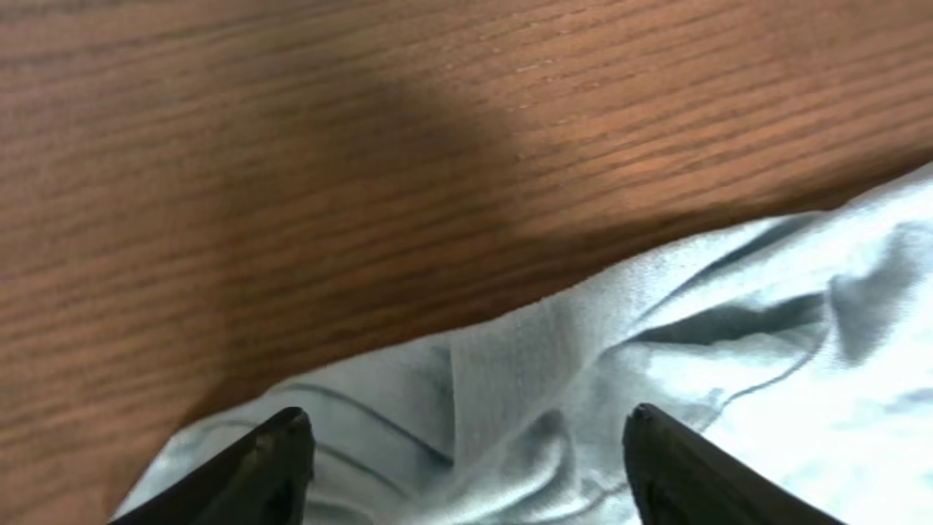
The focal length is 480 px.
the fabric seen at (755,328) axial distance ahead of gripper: 1.9 inches
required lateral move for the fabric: right
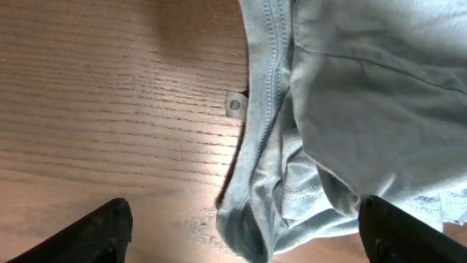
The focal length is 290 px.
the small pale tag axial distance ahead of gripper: 3.3 inches
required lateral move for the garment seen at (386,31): right
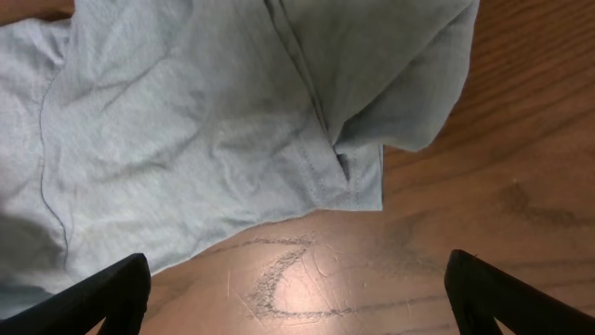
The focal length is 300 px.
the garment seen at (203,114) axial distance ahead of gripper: 4.6 inches
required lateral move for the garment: left
